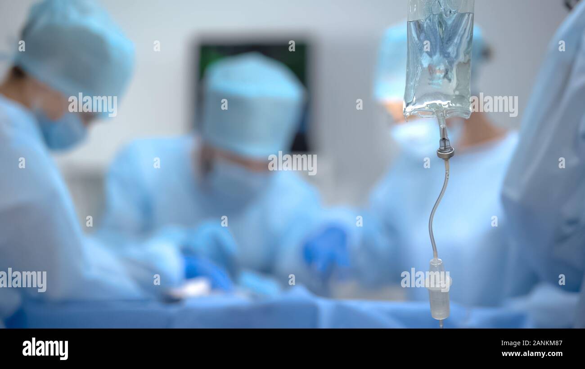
how wide would u say the blue surgical glove at (327, 252) is
Answer:
approximately 0.11 metres
Work out how far the surgical mask at (424, 135) is from the camera's viewpoint.
Answer:
approximately 1.60 metres
how far apart the surgical mask at (424, 135) and the blue surgical glove at (327, 252)
Answer:
approximately 0.36 metres
Among the blue surgical cap at (398, 62) and the surgical mask at (424, 135), which one is larger lengthwise?
Answer:
the blue surgical cap
depth from camera for the blue surgical glove at (327, 252)
Answer:
approximately 1.72 metres
